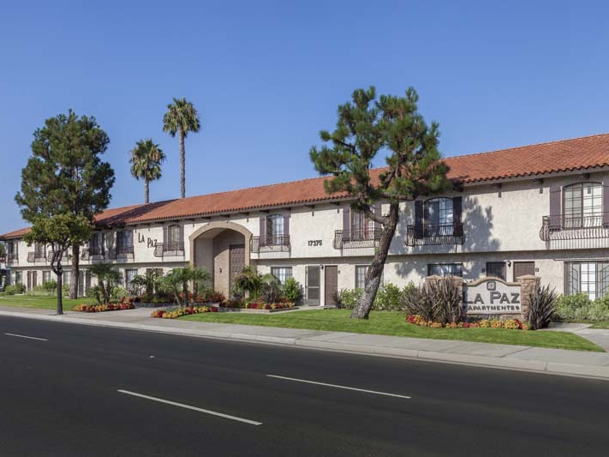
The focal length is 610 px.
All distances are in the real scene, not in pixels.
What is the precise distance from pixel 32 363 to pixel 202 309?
1542 centimetres

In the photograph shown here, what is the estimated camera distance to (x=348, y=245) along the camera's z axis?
30.6 meters

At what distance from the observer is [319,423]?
8257 mm

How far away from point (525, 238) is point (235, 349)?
44.7 ft

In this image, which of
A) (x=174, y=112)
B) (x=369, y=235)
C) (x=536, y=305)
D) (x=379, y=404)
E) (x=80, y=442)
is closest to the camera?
(x=80, y=442)

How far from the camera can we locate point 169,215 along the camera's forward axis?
40.9m

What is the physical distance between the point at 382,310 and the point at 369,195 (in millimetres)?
7842

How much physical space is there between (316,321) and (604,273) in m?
11.1

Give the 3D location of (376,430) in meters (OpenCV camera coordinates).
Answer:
(0.93, 2.60, 7.86)

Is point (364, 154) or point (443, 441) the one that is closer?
point (443, 441)

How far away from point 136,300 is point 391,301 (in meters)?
16.1

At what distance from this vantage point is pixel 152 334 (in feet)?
70.5

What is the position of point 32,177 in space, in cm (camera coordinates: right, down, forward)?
(-1889, -356, 4255)

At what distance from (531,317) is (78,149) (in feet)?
110

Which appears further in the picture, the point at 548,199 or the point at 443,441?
the point at 548,199

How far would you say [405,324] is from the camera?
2124 cm

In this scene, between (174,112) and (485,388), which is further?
(174,112)

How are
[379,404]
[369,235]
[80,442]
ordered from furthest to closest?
[369,235] > [379,404] > [80,442]

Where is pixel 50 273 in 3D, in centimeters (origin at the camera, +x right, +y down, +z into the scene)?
(-2216, 396, 5345)

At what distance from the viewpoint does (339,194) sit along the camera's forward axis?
3058 cm

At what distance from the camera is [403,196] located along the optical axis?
23.0 metres

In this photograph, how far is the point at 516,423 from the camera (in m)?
8.38

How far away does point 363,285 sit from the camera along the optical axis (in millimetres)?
30884
